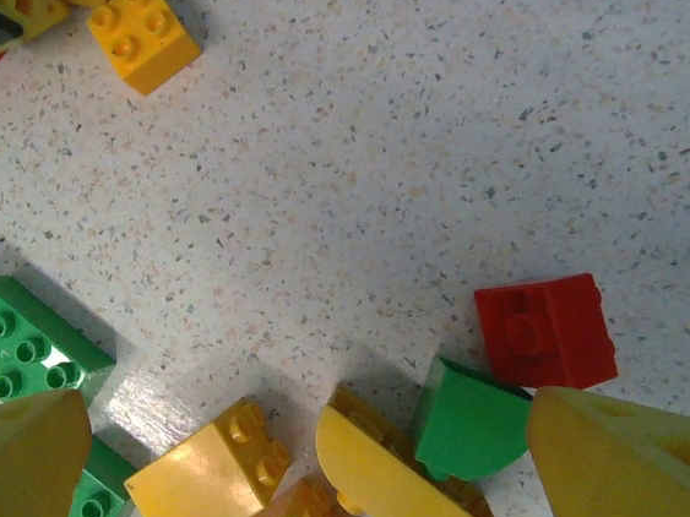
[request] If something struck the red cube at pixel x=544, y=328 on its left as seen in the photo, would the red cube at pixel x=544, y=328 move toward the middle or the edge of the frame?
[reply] the edge
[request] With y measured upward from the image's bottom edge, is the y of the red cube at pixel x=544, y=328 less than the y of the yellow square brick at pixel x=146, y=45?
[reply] yes
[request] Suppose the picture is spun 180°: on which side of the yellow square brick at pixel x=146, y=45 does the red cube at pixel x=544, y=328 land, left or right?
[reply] left
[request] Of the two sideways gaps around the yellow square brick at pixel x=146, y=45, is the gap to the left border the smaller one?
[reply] yes
